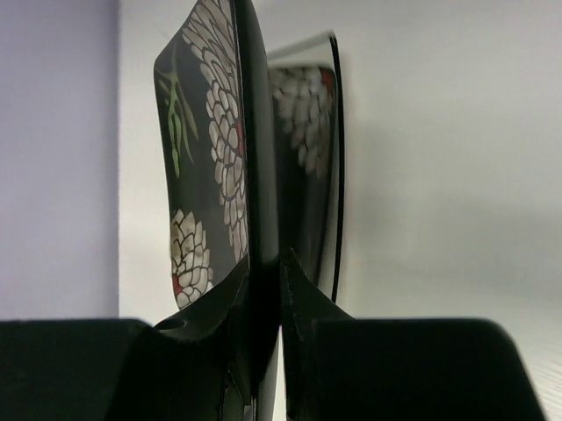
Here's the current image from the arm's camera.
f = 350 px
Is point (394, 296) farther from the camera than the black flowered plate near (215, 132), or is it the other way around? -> point (394, 296)
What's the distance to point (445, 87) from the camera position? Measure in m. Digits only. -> 0.200
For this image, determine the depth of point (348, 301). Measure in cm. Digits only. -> 25.1
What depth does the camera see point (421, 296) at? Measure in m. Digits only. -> 0.215
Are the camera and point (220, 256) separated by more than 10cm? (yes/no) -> yes
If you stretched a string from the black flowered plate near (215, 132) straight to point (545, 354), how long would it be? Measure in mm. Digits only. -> 205
